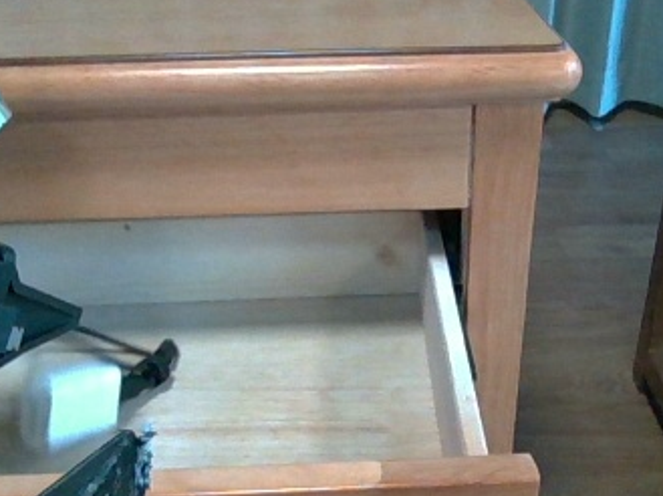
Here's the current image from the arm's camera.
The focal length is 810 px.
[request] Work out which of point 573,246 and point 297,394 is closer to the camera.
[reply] point 297,394
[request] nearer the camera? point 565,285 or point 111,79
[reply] point 111,79
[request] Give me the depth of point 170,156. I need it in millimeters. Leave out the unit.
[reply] 431
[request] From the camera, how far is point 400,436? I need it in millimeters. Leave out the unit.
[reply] 444
